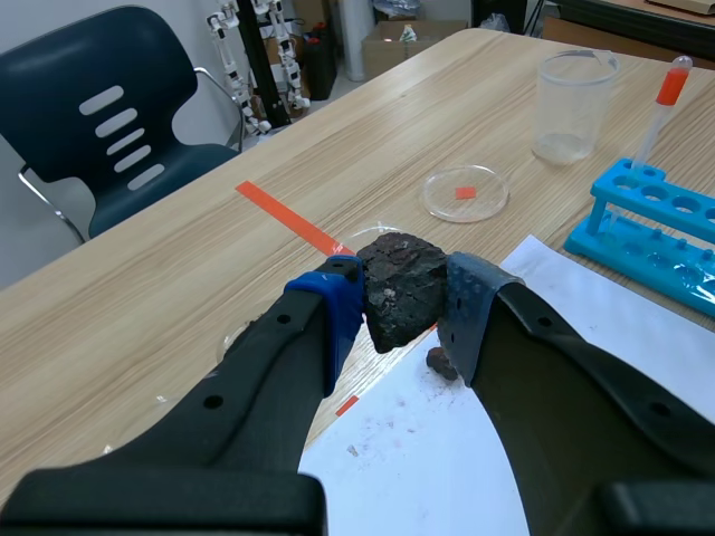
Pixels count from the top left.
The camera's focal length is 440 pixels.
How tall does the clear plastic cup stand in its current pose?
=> roughly 9.3 centimeters
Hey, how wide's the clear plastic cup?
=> roughly 6.4 centimeters
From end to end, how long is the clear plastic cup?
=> roughly 12.0 centimeters
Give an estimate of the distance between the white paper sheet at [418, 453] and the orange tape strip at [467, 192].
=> roughly 28.3 centimeters
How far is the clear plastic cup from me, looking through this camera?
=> roughly 41.7 centimeters
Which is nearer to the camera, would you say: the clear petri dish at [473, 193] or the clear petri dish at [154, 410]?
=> the clear petri dish at [154, 410]
